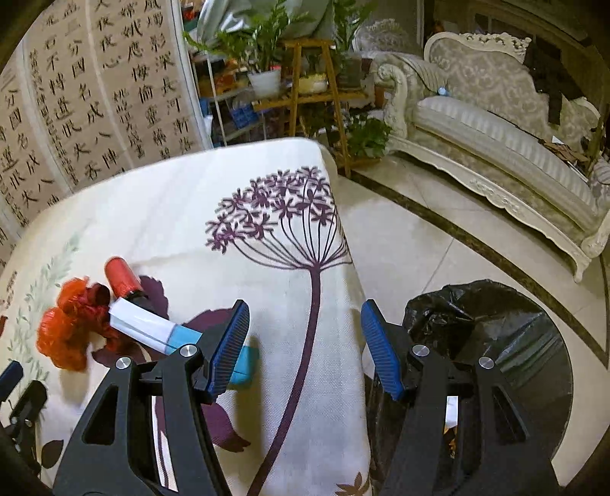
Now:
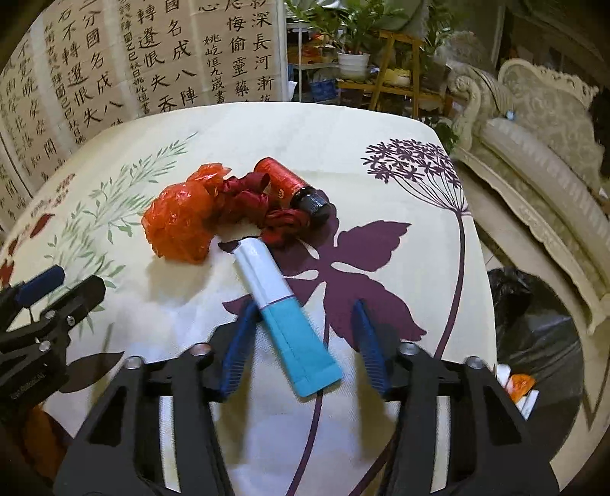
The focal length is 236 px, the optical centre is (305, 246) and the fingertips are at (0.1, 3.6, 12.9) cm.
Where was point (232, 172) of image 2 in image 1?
[92, 279]
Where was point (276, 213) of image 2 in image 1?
[106, 326]
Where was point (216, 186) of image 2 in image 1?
[75, 304]
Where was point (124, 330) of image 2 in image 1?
[59, 425]
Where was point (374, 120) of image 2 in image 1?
[247, 157]
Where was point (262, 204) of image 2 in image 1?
[97, 318]
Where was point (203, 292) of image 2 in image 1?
[87, 395]
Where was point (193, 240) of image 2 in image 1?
[65, 357]
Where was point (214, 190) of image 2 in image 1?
[73, 309]
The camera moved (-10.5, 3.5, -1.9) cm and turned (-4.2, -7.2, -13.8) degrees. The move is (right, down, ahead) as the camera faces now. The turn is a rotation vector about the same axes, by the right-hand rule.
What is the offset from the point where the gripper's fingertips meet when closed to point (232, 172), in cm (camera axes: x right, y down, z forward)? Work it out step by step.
In image 1: (92, 279)
Lens distortion: too large to triangulate
Depth by eye ≈ 20.4 cm
Right of the camera ≈ -6.8 cm
Down from the camera ≈ -6.8 cm
From the fingertips = (right, down, depth) − fingertips = (-6.8, -6.8, 20.4) − (0.1, 3.6, 12.9) = (-6.9, -10.4, 7.5) cm
Between the fingers? no
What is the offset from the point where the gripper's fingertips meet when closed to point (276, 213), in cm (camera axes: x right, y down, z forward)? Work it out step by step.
In image 1: (106, 326)
Lens distortion: too large to triangulate
Depth by eye ≈ 14.4 cm
Right of the camera = (x − centre x) × depth ÷ focal length = (276 − 305) × 14.4 ÷ 236 = -1.8 cm
Down from the camera = (y − centre y) × depth ÷ focal length = (213 − 246) × 14.4 ÷ 236 = -2.0 cm
From the fingertips = (right, down, depth) − fingertips = (-1.8, -2.0, 14.4) − (0.1, 3.6, 12.9) = (-1.9, -5.6, 1.5) cm
Between the fingers? no
